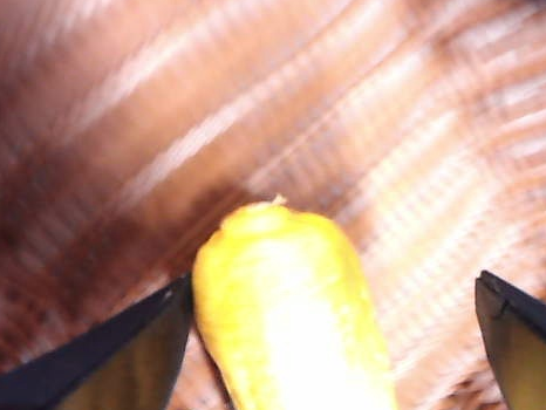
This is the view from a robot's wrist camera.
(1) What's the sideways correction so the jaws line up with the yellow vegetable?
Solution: 1.0 cm to the left
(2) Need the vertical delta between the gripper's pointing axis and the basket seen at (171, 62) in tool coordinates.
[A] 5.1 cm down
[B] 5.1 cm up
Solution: B
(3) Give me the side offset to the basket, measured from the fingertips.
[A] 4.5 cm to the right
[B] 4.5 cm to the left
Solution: B
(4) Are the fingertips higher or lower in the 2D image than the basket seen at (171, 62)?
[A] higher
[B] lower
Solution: B
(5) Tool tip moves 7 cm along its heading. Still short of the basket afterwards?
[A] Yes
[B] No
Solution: B
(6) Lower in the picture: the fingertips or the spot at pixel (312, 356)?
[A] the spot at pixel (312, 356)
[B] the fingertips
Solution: A
